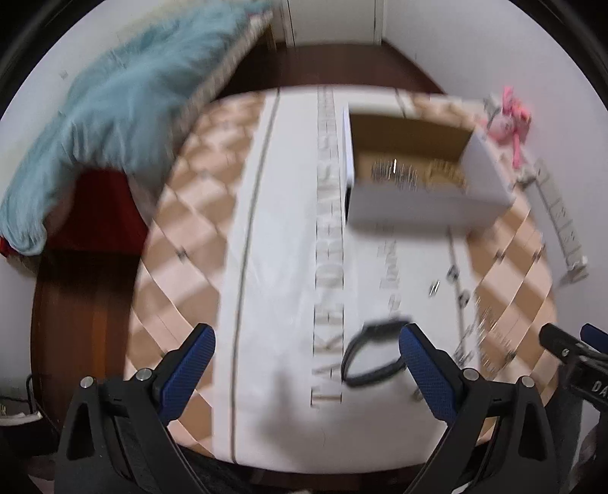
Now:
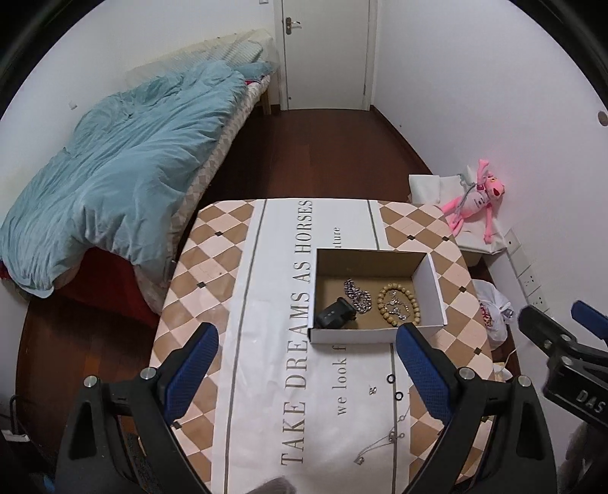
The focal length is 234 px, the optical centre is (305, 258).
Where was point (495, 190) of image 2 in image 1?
[522, 115]
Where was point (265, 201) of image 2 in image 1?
[278, 91]
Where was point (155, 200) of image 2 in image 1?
[152, 103]
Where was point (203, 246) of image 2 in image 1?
[208, 142]
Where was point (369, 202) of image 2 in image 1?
[397, 90]
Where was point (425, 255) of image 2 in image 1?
[471, 134]
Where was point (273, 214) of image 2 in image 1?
[288, 103]
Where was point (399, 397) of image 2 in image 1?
[463, 303]
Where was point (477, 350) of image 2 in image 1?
[535, 256]
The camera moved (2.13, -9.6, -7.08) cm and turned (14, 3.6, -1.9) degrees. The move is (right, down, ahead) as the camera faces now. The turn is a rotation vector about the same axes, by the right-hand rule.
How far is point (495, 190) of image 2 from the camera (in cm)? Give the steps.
In image 1: (522, 115)
Lens distortion: too large to triangulate
Depth ≈ 63.1 cm
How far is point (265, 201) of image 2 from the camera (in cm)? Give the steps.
In image 1: (278, 91)
Lens distortion: too large to triangulate
Depth ≈ 50.2 cm
